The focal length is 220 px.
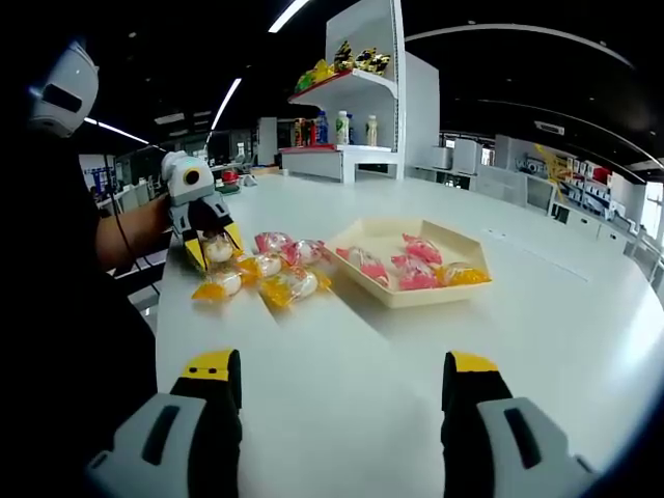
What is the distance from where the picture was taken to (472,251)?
27.2 centimetres

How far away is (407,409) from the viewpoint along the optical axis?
11.1cm

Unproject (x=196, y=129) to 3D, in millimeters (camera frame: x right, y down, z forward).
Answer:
(-3852, -3205, 4196)

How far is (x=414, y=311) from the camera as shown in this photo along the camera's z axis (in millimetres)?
201

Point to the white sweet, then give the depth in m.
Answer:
(219, 249), 0.245 m

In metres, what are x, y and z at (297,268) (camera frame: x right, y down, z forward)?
(-0.048, 0.020, 0.233)

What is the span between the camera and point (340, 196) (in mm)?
661

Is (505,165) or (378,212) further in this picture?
(505,165)

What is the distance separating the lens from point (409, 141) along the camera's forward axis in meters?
2.500

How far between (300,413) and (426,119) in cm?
344.3

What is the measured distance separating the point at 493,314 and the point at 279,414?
219 mm

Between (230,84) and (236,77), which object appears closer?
(236,77)

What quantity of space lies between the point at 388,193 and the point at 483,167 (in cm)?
133.3

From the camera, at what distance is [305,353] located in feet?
0.520

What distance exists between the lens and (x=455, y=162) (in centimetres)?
212.5

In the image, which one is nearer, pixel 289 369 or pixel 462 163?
pixel 289 369

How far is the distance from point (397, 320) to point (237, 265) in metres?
0.196

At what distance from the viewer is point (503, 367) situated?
125 mm
